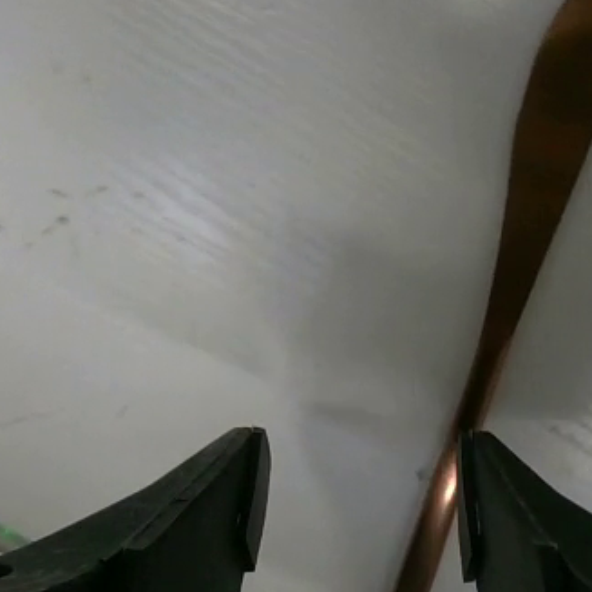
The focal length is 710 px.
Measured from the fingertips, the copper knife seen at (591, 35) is 9.0 centimeters away.
